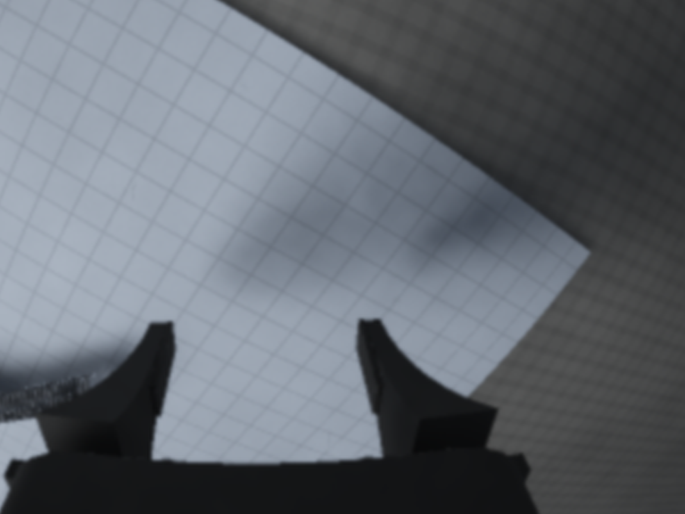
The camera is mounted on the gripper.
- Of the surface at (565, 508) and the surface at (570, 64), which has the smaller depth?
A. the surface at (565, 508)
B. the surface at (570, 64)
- B
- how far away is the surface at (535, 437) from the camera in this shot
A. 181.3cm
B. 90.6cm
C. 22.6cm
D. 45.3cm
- C
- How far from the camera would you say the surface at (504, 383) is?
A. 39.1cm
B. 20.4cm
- B
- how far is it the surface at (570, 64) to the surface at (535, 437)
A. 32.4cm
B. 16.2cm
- B
